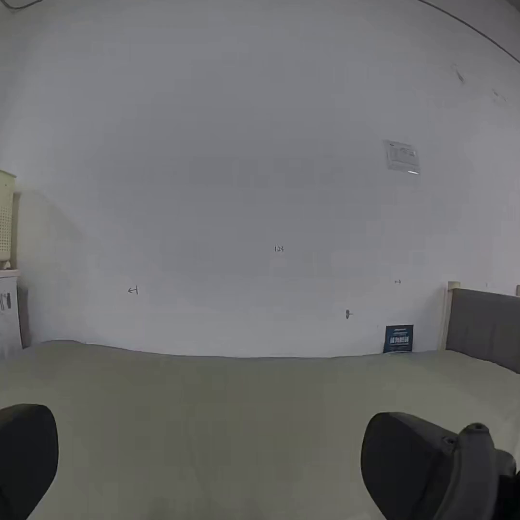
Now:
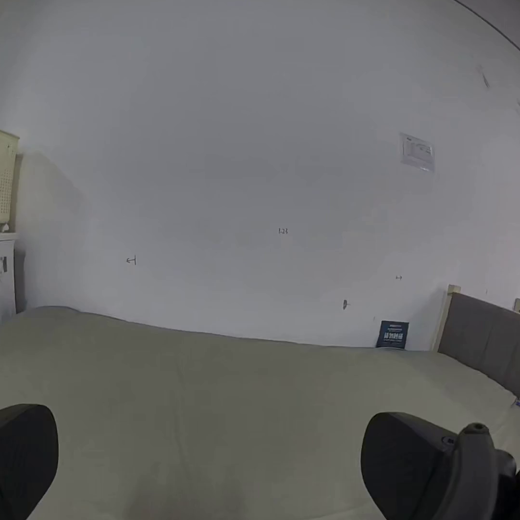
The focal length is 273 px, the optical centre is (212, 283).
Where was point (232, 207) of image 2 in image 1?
[228, 230]
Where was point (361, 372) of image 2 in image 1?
[370, 378]
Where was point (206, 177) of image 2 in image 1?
[200, 203]
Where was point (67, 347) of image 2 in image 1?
[75, 378]
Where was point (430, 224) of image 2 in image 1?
[422, 225]
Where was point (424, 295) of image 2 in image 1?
[425, 296]
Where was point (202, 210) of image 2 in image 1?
[198, 236]
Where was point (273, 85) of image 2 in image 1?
[255, 108]
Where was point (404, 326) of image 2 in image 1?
[409, 329]
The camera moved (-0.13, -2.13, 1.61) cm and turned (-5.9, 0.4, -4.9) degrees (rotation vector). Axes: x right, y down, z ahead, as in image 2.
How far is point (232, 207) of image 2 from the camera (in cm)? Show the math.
In image 1: (228, 230)
Lens distortion: small
Corrected for the turn = (228, 230) rotated by (5.9, -0.4, 4.9) degrees = (232, 202)
Disparity in y = 202 - 207 = -5 px, too small to triangulate
Depth ≈ 111.3 cm
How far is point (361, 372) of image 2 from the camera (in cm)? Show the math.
In image 1: (370, 378)
Lens distortion: too large to triangulate
Depth ≈ 84.3 cm
